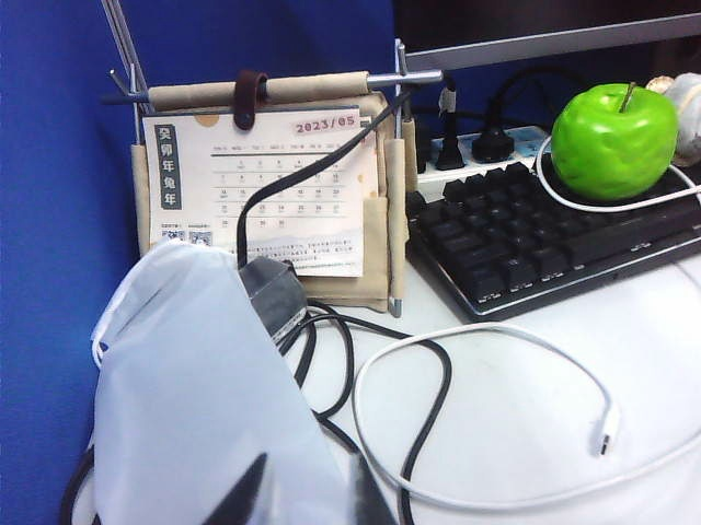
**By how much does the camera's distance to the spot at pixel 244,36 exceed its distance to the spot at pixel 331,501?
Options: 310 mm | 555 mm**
310 mm

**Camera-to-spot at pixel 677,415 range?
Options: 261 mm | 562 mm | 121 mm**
261 mm

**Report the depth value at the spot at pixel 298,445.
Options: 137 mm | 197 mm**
197 mm

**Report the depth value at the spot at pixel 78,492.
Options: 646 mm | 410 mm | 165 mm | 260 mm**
260 mm

